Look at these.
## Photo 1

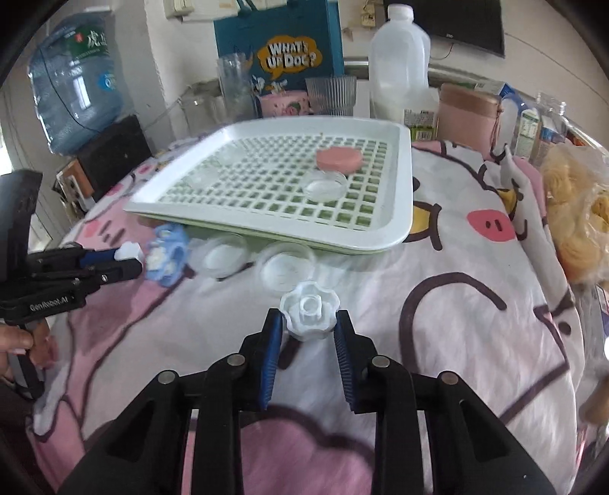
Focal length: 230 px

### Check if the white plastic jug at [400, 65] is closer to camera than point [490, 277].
nope

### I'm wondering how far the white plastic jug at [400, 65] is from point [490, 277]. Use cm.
about 31.0 cm

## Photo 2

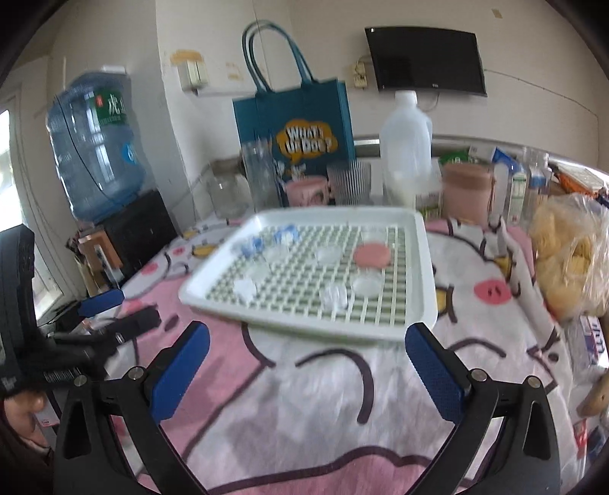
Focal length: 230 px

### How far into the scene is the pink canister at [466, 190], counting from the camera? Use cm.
about 30.6 cm

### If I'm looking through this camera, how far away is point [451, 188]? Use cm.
about 33.1 cm

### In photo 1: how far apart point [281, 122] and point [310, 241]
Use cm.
about 28.0 cm

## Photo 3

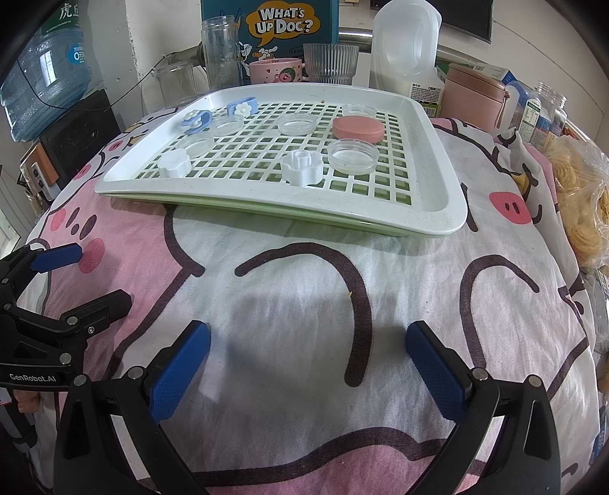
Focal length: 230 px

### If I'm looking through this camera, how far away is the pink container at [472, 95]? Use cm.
about 19.9 cm

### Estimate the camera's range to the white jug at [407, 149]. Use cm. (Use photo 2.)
about 34.3 cm

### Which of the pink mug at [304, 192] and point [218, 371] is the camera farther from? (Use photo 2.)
the pink mug at [304, 192]

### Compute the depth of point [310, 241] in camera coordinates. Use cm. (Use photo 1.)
about 14.1 cm

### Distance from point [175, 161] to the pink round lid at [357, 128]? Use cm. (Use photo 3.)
about 16.3 cm

